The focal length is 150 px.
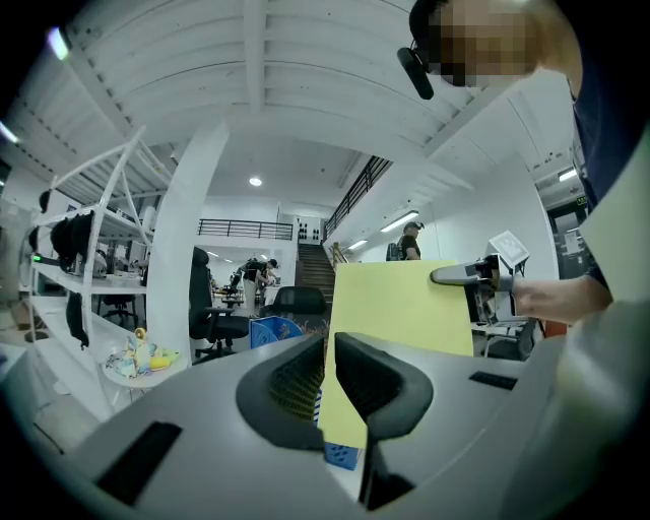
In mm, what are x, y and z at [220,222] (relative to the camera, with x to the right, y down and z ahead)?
(-4600, -1555, 5874)

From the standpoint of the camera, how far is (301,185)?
658.2cm

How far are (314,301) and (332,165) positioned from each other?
603.7 cm

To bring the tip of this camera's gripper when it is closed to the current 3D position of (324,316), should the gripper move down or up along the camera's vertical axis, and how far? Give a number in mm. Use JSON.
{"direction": "down", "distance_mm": 339}

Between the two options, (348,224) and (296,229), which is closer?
(296,229)

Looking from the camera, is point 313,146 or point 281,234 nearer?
point 313,146

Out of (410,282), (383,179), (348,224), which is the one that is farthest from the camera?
(348,224)

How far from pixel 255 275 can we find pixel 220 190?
5435mm

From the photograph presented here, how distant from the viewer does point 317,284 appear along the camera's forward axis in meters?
4.17

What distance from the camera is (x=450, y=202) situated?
2288mm

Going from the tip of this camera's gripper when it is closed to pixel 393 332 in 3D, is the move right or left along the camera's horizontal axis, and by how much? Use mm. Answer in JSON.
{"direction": "right", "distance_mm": 96}

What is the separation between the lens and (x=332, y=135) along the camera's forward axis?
132.9 centimetres

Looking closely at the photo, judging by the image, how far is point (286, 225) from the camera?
7.04 meters

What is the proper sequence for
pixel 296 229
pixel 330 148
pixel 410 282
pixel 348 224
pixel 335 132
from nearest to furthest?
pixel 410 282, pixel 335 132, pixel 296 229, pixel 348 224, pixel 330 148

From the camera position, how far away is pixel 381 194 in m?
2.62

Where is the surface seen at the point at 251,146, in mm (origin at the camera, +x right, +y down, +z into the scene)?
(-2473, -3710, 4136)

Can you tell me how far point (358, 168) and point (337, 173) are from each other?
95.3cm

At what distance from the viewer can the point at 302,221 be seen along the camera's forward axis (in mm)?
8375

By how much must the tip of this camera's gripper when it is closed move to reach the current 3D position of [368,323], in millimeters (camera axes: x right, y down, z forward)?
(60, 52, 123)

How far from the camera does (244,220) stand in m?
6.27

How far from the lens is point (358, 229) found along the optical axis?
168.08 inches

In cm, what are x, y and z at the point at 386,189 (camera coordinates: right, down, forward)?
(106.1, -121.3, 246.1)

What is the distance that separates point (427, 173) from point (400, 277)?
2.24 meters

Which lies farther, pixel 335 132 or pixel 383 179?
pixel 383 179

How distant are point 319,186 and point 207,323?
6855 millimetres

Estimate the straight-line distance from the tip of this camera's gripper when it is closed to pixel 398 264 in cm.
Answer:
20.2

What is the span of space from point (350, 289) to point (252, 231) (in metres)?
7.15
